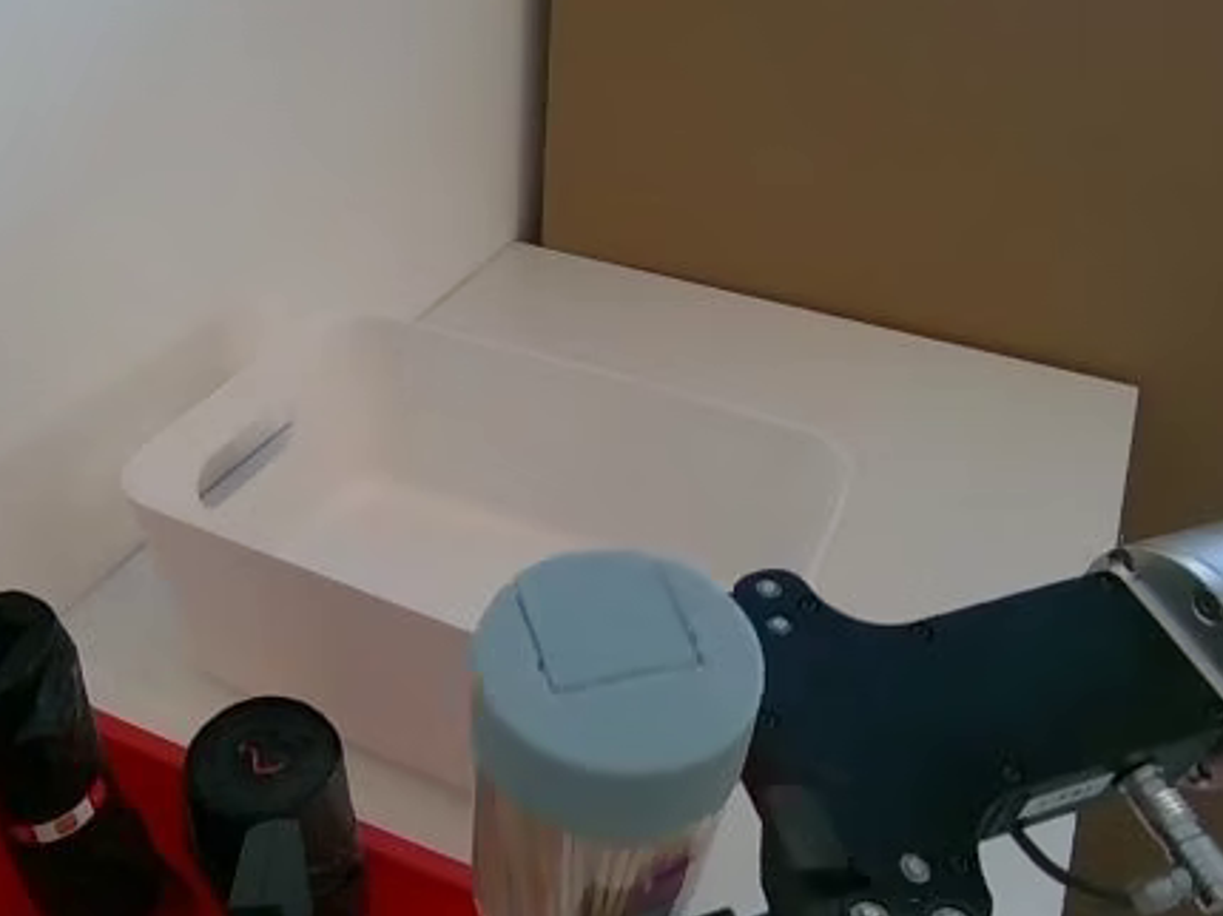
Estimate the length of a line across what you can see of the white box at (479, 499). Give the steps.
Physical span ≈ 22.2 cm
Edge pixels: (403, 763), (523, 350)
Span in the image = sqrt((523 - 403)^2 + (763 - 350)^2) = 430 px
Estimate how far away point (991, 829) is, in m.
0.22
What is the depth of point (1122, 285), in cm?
75.8
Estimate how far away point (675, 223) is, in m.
0.90
